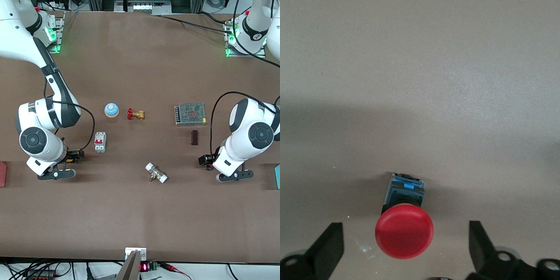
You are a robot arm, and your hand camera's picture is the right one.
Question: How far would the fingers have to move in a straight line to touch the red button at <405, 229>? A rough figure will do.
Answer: 0.02 m

